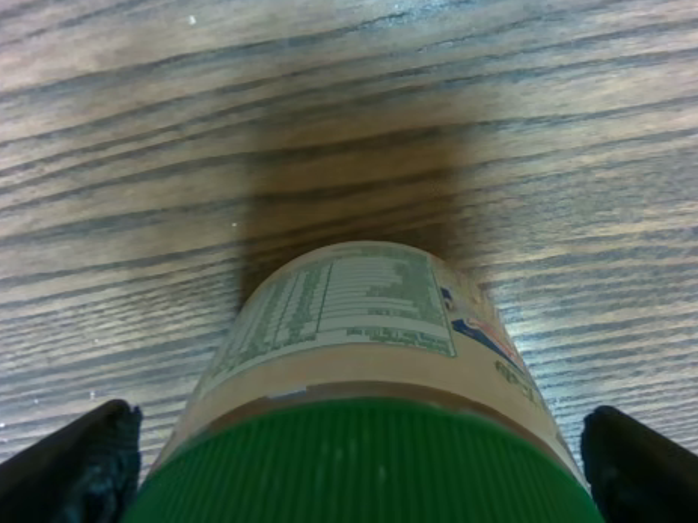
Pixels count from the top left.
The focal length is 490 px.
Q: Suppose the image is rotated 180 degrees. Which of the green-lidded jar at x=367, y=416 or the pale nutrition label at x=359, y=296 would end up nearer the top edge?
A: The green-lidded jar
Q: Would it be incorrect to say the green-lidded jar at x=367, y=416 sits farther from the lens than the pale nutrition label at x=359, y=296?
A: Yes
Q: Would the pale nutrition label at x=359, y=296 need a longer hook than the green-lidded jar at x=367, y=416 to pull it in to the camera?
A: Yes
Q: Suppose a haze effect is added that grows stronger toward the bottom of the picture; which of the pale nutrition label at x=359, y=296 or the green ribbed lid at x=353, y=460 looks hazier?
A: The green ribbed lid
